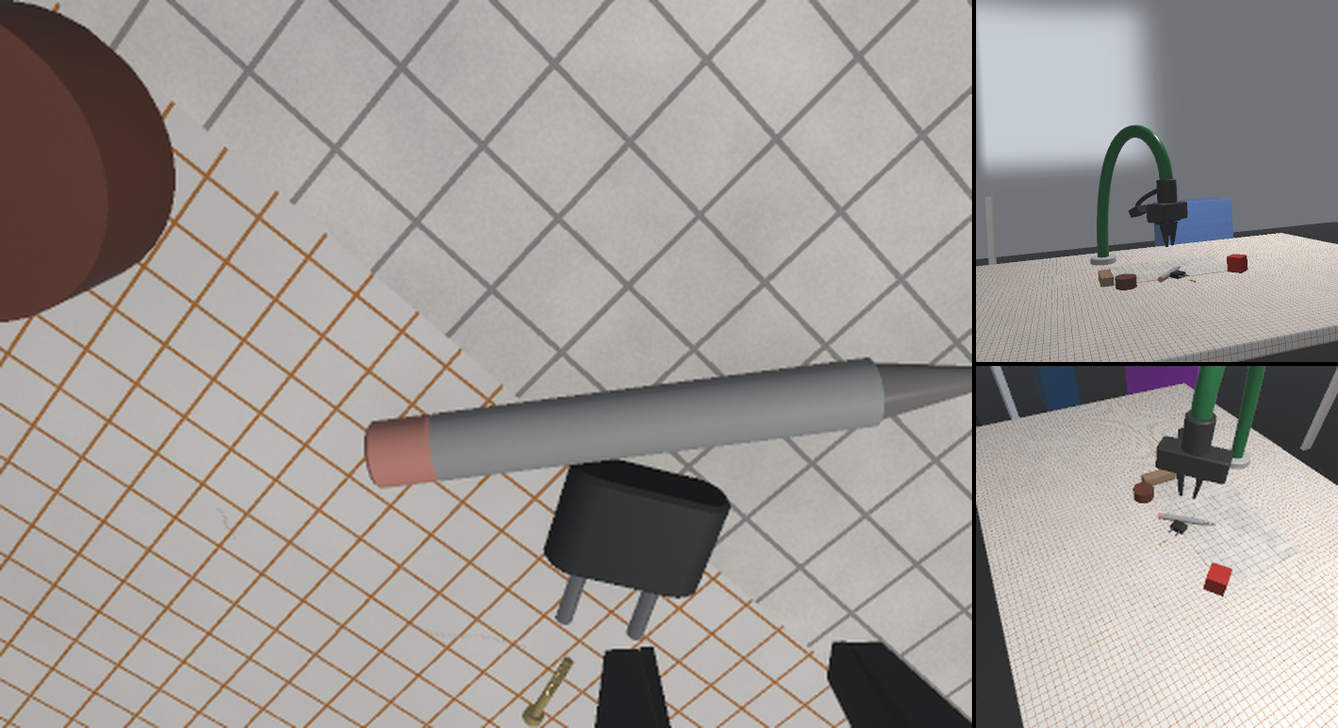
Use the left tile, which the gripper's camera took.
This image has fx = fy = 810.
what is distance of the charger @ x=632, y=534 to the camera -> Around 18.3 cm.
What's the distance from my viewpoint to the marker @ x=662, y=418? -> 17.3 cm or so.
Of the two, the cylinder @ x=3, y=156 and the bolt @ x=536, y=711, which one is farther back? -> The bolt is the farther one.
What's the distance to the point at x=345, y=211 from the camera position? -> About 17.9 cm.
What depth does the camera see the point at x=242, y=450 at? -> Looks like 20.3 cm.
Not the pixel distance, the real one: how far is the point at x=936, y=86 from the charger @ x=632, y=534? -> Roughly 11.4 cm in a straight line.
